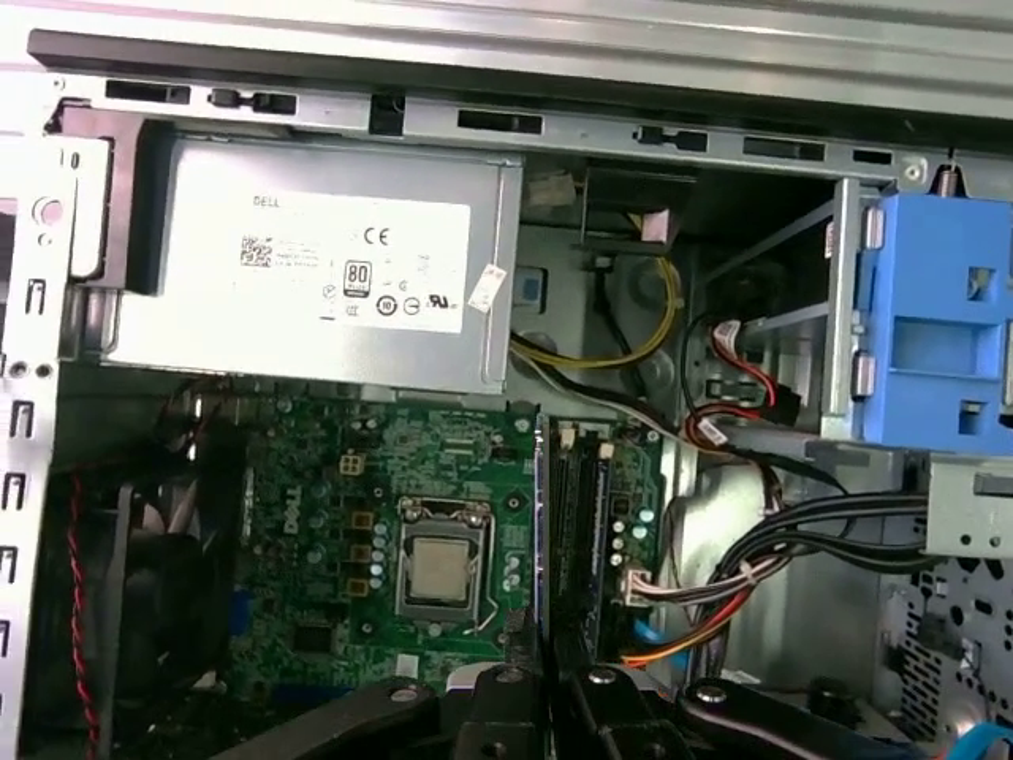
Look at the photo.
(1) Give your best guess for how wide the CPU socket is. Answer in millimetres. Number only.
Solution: 46
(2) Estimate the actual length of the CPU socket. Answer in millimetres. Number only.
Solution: 65
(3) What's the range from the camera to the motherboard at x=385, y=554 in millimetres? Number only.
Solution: 345
